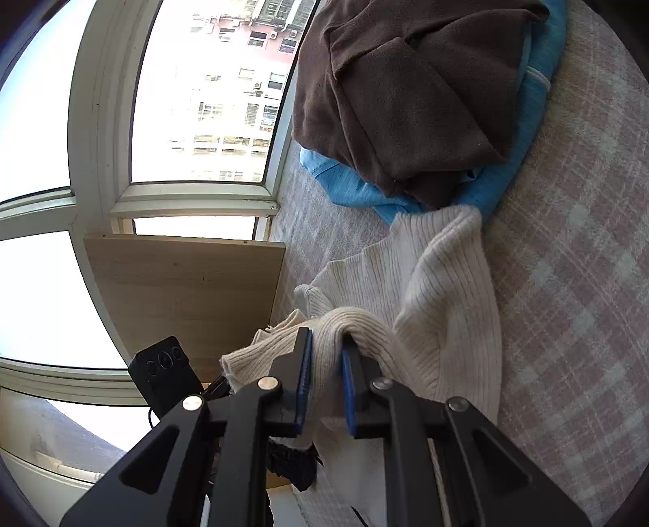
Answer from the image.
[request] What's the 3D distance point (295, 377) to point (450, 334)?
Options: 3.7 inches | 2.4 inches
[reply] 3.7 inches
[request] Give an estimate of the distance between point (281, 457) and point (292, 272).
Options: 24.0 inches | 14.5 inches
[reply] 14.5 inches
[request] Who is nearer to the camera, point (292, 272) or point (295, 377)?
Options: point (295, 377) | point (292, 272)
[reply] point (295, 377)
[request] How far does point (339, 331) lie from the point of view of this shot?
Options: 4.1 inches | 8.3 inches | 11.8 inches | 5.8 inches
[reply] 4.1 inches
